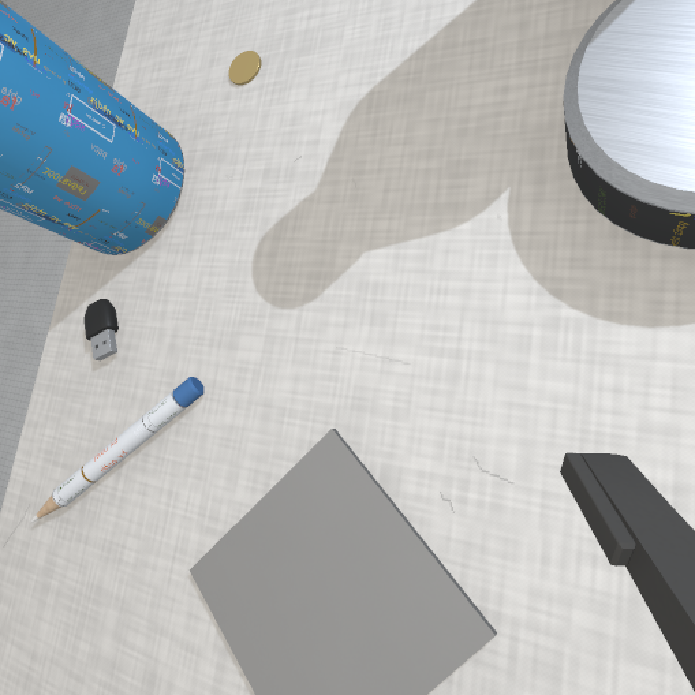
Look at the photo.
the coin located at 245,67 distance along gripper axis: 9in
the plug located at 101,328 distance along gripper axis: 7in
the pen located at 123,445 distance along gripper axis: 5in
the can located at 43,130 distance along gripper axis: 6in
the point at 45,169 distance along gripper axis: 6in
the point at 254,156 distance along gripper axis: 8in
